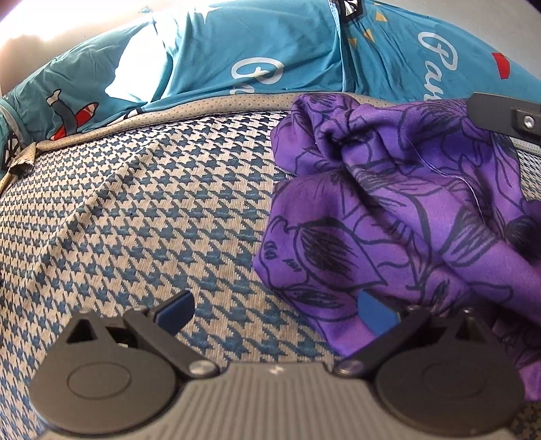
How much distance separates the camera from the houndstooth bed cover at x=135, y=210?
229 mm
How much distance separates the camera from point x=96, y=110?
329 mm
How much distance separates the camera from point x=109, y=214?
228 mm
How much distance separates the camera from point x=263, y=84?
319 mm
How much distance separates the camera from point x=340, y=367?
60 mm
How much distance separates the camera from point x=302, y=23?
263 mm
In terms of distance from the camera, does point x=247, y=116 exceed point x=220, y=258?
yes
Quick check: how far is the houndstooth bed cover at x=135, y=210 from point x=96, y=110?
288 mm
